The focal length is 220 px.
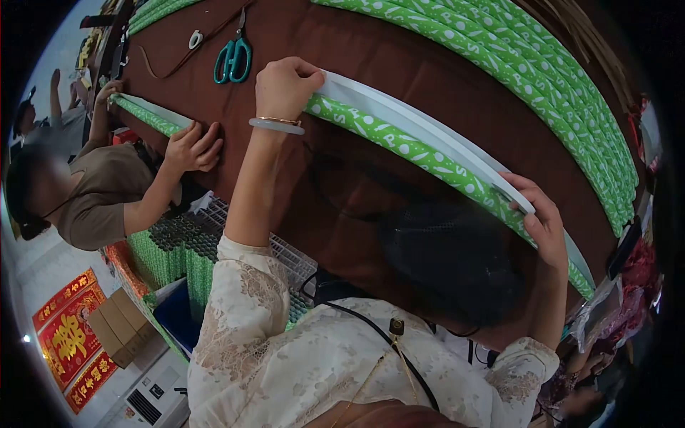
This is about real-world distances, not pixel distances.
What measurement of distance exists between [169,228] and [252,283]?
0.979 meters

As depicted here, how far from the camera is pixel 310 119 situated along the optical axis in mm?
288

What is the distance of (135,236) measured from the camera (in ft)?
2.904

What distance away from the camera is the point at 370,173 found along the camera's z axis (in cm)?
29.3

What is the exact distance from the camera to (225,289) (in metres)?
0.230

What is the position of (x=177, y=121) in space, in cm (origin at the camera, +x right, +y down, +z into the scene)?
(-34.2, -20.9, 34.6)

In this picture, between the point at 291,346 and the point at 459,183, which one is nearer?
the point at 291,346

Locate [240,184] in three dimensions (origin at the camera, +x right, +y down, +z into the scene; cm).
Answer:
(-11.8, -4.1, 25.2)

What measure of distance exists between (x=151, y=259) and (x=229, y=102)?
1120mm

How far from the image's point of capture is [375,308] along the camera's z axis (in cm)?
34.8

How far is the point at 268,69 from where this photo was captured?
0.627 feet

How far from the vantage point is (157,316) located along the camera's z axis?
810 millimetres

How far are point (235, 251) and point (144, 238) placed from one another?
3.494ft

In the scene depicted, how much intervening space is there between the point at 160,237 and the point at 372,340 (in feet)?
3.579

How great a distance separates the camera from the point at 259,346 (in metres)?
0.194

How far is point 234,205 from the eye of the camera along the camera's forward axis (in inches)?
10.41

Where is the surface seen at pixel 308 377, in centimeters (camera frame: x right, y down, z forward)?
(-2.6, 15.2, 16.7)

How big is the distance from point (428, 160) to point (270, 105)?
190 millimetres

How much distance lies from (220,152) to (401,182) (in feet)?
1.055
